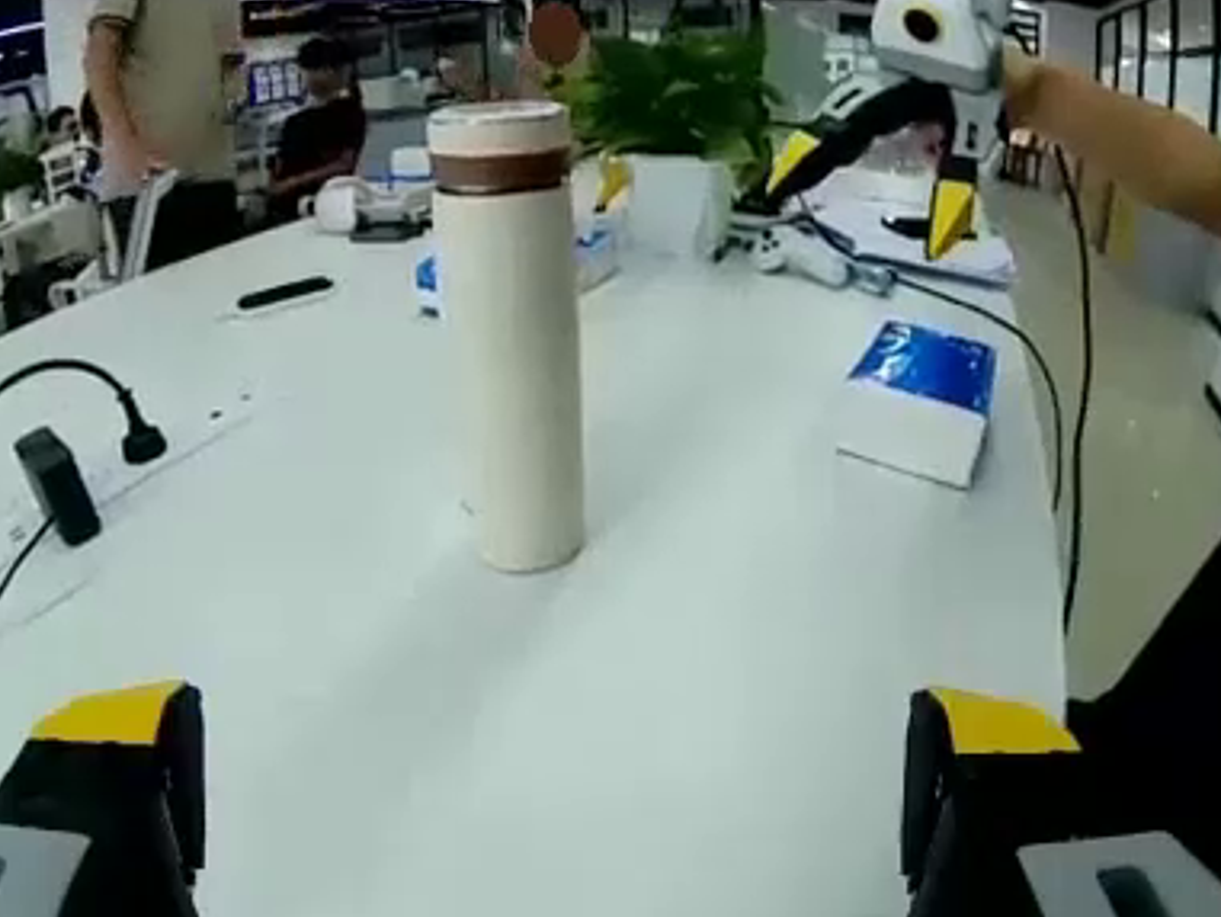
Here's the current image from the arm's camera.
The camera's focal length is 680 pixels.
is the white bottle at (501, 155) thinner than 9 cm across Yes.
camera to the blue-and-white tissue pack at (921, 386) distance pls Around 40.0 cm.
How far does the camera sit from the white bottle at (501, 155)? Around 25.0 cm.
